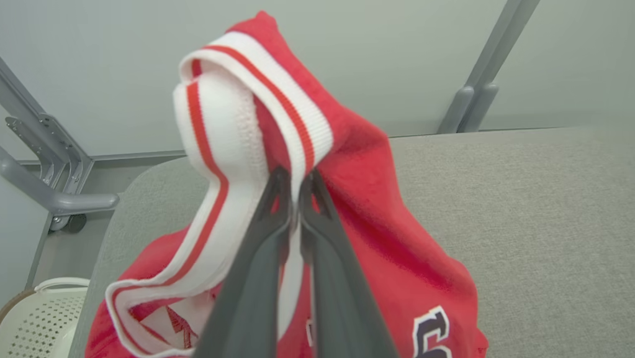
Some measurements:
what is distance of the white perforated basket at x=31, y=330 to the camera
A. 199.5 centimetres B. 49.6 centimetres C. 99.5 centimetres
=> B
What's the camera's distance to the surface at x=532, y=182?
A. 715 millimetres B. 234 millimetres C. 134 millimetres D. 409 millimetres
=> D
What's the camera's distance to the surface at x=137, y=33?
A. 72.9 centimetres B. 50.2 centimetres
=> B
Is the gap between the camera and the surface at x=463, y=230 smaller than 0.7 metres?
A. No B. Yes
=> B
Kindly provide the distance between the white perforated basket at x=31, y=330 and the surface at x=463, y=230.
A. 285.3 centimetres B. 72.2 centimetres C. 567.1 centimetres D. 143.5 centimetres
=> B
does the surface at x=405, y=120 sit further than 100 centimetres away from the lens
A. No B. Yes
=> A
